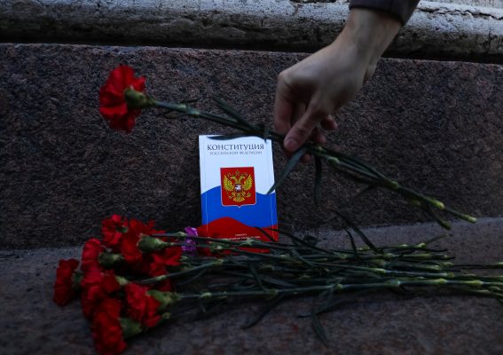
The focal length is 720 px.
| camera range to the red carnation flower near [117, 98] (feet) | 2.9 |
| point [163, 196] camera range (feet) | 4.7 |
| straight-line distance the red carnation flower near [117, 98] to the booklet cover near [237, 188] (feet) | 1.9 |
